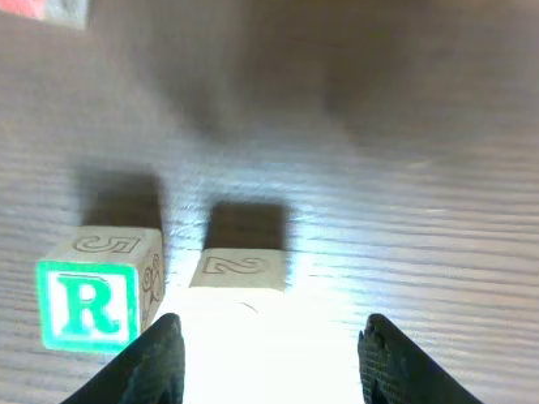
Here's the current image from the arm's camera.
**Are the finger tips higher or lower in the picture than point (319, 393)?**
higher

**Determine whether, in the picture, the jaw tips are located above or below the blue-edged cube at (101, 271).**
below

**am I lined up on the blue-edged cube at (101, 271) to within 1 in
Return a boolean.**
false

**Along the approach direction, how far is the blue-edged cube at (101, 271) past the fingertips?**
roughly 27 mm

